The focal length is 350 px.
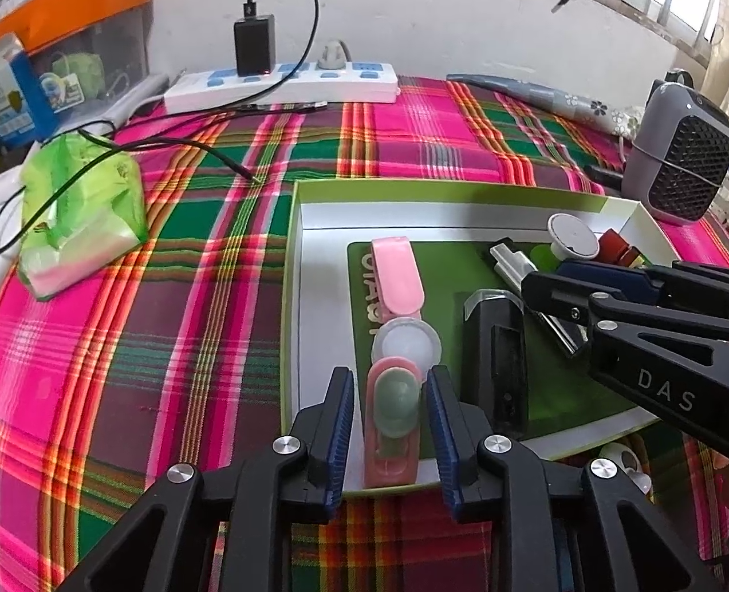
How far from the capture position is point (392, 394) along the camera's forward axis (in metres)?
0.109

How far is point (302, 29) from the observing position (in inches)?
17.17

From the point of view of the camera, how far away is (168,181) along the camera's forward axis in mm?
232

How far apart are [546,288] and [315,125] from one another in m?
0.242

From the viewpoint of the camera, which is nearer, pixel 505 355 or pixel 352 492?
pixel 352 492

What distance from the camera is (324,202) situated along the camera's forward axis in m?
0.186

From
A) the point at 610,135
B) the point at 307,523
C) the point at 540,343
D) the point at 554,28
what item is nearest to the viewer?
the point at 307,523

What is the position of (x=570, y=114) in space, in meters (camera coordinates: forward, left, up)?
(0.356, -0.263, 0.236)

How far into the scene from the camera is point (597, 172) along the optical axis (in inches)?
10.87

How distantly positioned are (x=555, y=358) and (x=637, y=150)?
8.65 inches

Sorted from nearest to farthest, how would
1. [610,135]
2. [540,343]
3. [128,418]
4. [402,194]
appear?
[128,418], [540,343], [402,194], [610,135]

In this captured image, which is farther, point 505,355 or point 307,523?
point 505,355

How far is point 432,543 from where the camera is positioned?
109mm

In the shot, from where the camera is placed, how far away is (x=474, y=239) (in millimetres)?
204

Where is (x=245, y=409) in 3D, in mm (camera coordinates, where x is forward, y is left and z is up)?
(139, 51, -48)

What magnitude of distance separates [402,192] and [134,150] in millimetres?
263

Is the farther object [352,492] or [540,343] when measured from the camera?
[540,343]

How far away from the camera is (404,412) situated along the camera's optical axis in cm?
10.8

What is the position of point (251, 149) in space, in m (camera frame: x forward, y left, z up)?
(0.262, 0.094, 0.120)

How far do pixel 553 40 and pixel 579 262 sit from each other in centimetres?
55.6

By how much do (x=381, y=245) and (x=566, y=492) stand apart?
13.0cm

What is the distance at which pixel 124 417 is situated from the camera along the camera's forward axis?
0.425ft

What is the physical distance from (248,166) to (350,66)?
198 mm
